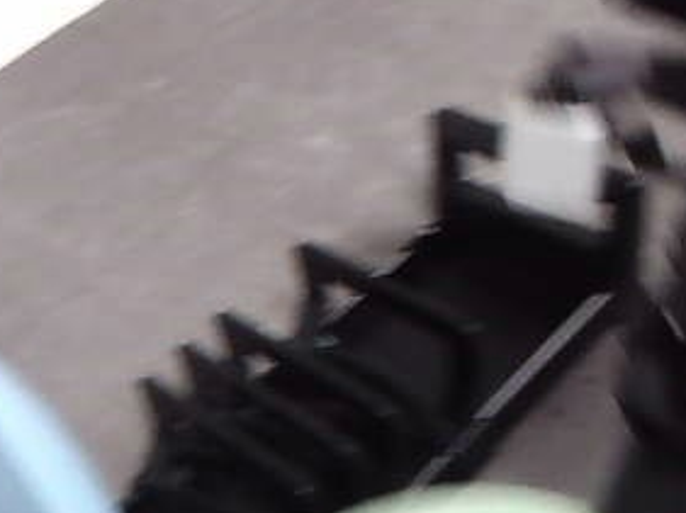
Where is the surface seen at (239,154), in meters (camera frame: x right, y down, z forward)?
(-0.066, -0.065, 0.714)

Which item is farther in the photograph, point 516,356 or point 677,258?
point 516,356

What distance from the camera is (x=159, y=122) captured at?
0.76 metres

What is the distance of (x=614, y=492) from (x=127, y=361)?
1.112 ft

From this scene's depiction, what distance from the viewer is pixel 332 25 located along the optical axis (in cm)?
80.3

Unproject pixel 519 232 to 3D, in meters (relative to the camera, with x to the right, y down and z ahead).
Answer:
(0.088, -0.012, 0.561)

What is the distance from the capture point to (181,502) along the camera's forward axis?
1.610ft

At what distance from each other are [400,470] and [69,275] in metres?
0.28

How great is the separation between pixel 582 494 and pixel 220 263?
25.9 centimetres

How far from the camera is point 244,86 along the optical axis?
30.26 inches

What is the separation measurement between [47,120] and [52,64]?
0.07 metres

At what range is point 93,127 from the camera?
764mm

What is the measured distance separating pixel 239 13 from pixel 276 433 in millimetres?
472

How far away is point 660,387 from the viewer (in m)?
0.30

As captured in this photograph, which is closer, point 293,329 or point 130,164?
point 293,329

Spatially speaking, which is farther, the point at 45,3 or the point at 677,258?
the point at 45,3

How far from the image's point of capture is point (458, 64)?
2.433ft

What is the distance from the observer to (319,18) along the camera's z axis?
2.670 ft

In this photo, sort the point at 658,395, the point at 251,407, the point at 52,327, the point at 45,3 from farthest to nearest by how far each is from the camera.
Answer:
the point at 45,3 → the point at 52,327 → the point at 251,407 → the point at 658,395

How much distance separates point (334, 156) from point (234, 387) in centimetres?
26.3

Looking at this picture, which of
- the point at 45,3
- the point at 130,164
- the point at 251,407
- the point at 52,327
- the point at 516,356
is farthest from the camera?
the point at 45,3

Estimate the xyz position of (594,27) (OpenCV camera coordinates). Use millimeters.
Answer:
(161, -145, 741)

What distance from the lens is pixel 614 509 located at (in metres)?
0.32
